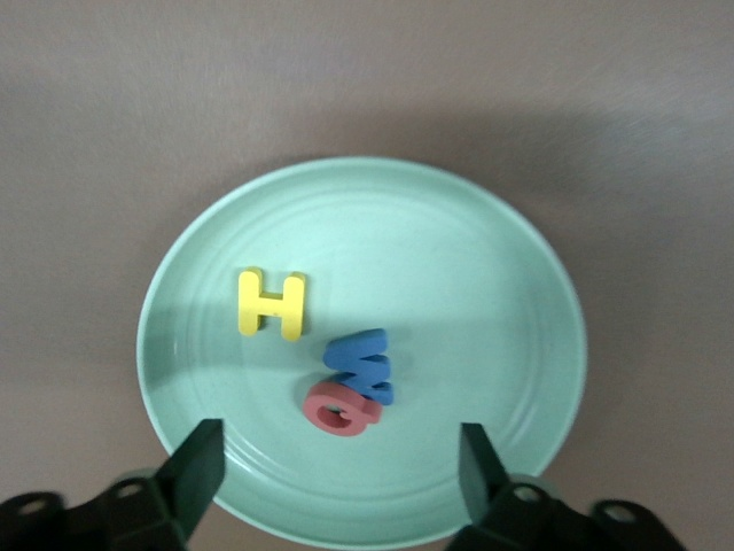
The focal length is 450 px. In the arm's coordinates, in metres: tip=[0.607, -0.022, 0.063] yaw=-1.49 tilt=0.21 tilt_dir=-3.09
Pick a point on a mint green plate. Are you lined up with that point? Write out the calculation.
Mint green plate: at (404, 249)
Going straight down, the gripper lands at: (349, 375)
Offset right in the picture ≈ 0.027 m
Offset up in the picture ≈ 0.061 m
Picture right, in the arm's axes = (cos(yaw), sin(yaw)) = (cos(-1.49), sin(-1.49)) = (0.081, -0.997)
Picture up, in the arm's axes = (-sin(yaw), cos(yaw)) = (0.997, 0.081)
Move = offset right × picture right + offset up × picture up = 0.027 × (0.081, -0.997) + 0.061 × (0.997, 0.081) = (0.063, -0.022) m
Target = tip + move = (0.607, -0.022) + (0.063, -0.022) = (0.670, -0.044) m
Distance to move = √(0.063² + (-0.022)²) = 0.067 m
Lined up (within 0.02 m)? 0.067 ≥ 0.02, so no
